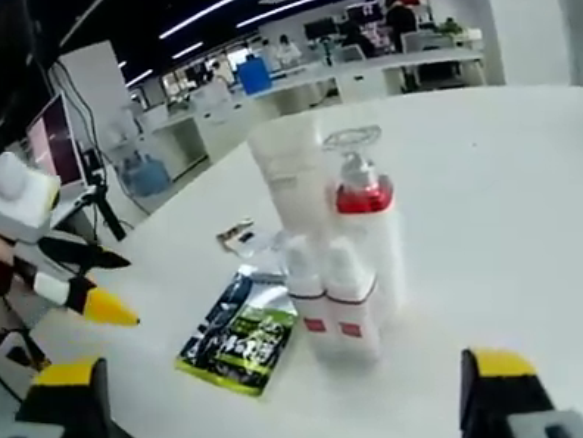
Which one is more distant from the lens: the spot at x=206, y=437 or the spot at x=499, y=189?
A) the spot at x=499, y=189
B) the spot at x=206, y=437
Answer:
A
The spot at x=211, y=44 or the spot at x=535, y=136: which one is farther away from the camera?
A) the spot at x=535, y=136
B) the spot at x=211, y=44
Answer:
B
Distance of the spot at x=186, y=131 from the lens?
A) 292.2 inches
B) 148.0 inches
Answer:
B
The spot at x=133, y=165 is it farther from camera than the spot at x=118, y=373?
A) Yes
B) No
Answer:
A
Q: distance between the spot at x=133, y=165 and the spot at x=211, y=44?
A) 200.9 inches
B) 121.1 inches
Answer:
B
What is the true 3D distance from the spot at x=186, y=131 to the spot at x=535, y=136?
A) 153.9 inches
B) 84.0 inches
C) 45.8 inches
D) 282.0 inches
Answer:
A
